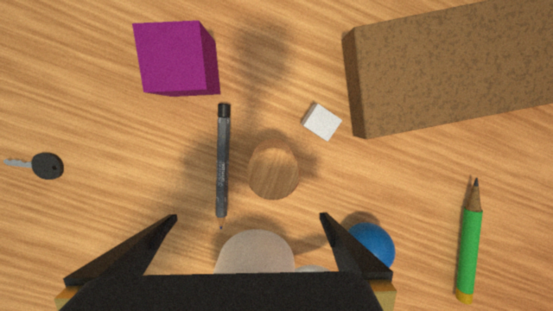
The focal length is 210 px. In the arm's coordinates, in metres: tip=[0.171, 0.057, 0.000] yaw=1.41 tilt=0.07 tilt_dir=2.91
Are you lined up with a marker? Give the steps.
Marker: pixel (469, 246)
Spot straight below the gripper: (255, 183)
Offset right in the picture: about 0.207 m
Offset up in the picture: about -0.063 m
Picture right, in the arm's axes = (cos(yaw), sin(yaw)) = (cos(1.41), sin(1.41)) = (0.160, 0.987)
Picture up, in the arm's axes = (-sin(yaw), cos(yaw)) = (-0.987, 0.160)
Move = offset right * picture right + offset up * picture up = 0.207 * (0.160, 0.987) + (-0.063) * (-0.987, 0.160) = (0.095, 0.194) m
Goal = tip + move = (0.171, 0.057) + (0.095, 0.194) = (0.266, 0.251) m
Length of the move = sqrt(0.095^2 + 0.194^2) = 0.216 m
Lined up (within 0.02 m)? 0.216 >= 0.02, so no
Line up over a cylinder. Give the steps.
Cylinder: pixel (273, 170)
Spot straight below the gripper: (255, 183)
Offset right in the picture: about 0.017 m
Offset up in the picture: about 0.027 m
Picture right, in the arm's axes = (cos(yaw), sin(yaw)) = (cos(1.41), sin(1.41)) = (0.160, 0.987)
Picture up, in the arm's axes = (-sin(yaw), cos(yaw)) = (-0.987, 0.160)
Move = offset right * picture right + offset up * picture up = 0.017 * (0.160, 0.987) + 0.027 * (-0.987, 0.160) = (-0.024, 0.021) m
Goal = tip + move = (0.171, 0.057) + (-0.024, 0.021) = (0.147, 0.078) m
Length of the move = sqrt((-0.024)^2 + 0.021^2) = 0.032 m
Lined up to begin with (within 0.02 m)? 0.032 >= 0.02, so no
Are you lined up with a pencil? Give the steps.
Pencil: pixel (222, 161)
Spot straight below the gripper: (255, 183)
Offset right in the picture: about -0.027 m
Offset up in the picture: about 0.024 m
Picture right, in the arm's axes = (cos(yaw), sin(yaw)) = (cos(1.41), sin(1.41)) = (0.160, 0.987)
Picture up, in the arm's axes = (-sin(yaw), cos(yaw)) = (-0.987, 0.160)
Move = offset right * picture right + offset up * picture up = -0.027 * (0.160, 0.987) + 0.024 * (-0.987, 0.160) = (-0.028, -0.023) m
Goal = tip + move = (0.171, 0.057) + (-0.028, -0.023) = (0.143, 0.034) m
Length of the move = sqrt((-0.028)^2 + (-0.023)^2) = 0.036 m
Lined up (within 0.02 m)? 0.036 >= 0.02, so no
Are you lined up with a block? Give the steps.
Block: pixel (320, 122)
Spot straight below the gripper: (255, 183)
Offset right in the picture: about 0.055 m
Offset up in the picture: about 0.058 m
Picture right, in the arm's axes = (cos(yaw), sin(yaw)) = (cos(1.41), sin(1.41)) = (0.160, 0.987)
Picture up, in the arm's axes = (-sin(yaw), cos(yaw)) = (-0.987, 0.160)
Move = offset right * picture right + offset up * picture up = 0.055 * (0.160, 0.987) + 0.058 * (-0.987, 0.160) = (-0.048, 0.064) m
Goal = tip + move = (0.171, 0.057) + (-0.048, 0.064) = (0.123, 0.121) m
Length of the move = sqrt((-0.048)^2 + 0.064^2) = 0.080 m
Lined up (within 0.02 m)? 0.080 >= 0.02, so no
